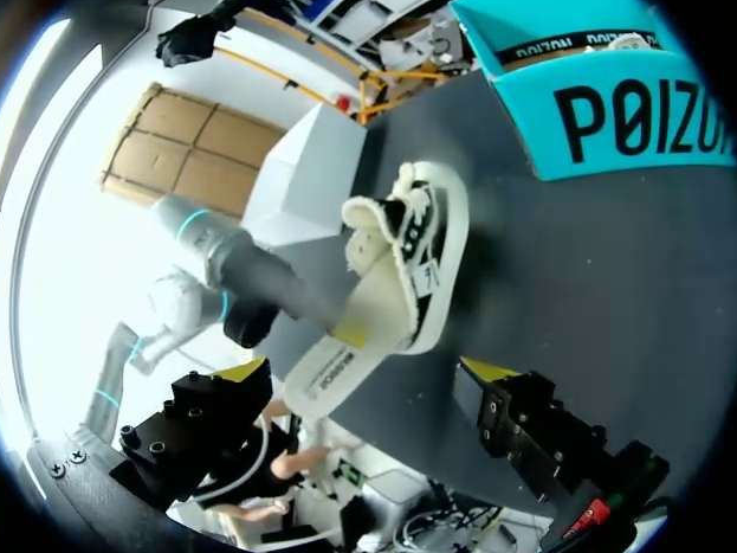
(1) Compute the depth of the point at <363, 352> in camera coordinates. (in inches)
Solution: 10.4 inches
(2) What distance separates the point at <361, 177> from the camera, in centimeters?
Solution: 51.7 centimeters
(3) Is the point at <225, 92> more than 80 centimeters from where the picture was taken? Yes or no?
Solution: yes
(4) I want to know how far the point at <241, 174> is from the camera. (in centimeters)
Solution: 132.8 centimeters
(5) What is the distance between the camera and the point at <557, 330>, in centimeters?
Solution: 19.1 centimeters
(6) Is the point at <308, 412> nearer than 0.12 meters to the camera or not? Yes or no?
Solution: no
